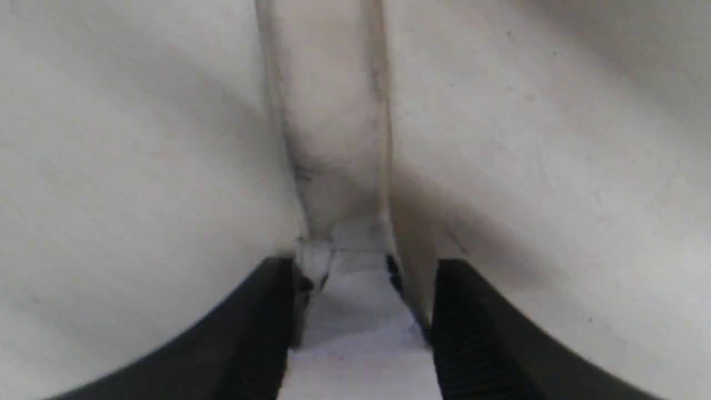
1. Distance of pixel column 363, row 125 from the lens? Round it.
That's 11 cm.
2. Tell me if the handle at column 334, row 121 is nearer to the camera than 19 cm. Answer yes or no.
Yes.
3. Pixel column 279, row 69 or pixel column 682, row 310, farther from camera?
Pixel column 682, row 310 sits farther back.
4. How far is it from pixel column 594, row 199 over to the handle at column 334, row 121? Round it.
Looks like 6 cm.
5. Find the distance between pixel column 331, row 378 and pixel column 619, row 183. Round it.
Around 8 cm, point to point.
6. What's the camera's distance to pixel column 594, row 199? Round it.
The depth is 12 cm.
7. What's the straight distance from pixel column 279, row 69 over to pixel column 363, row 125? Round it.
It comes to 2 cm.
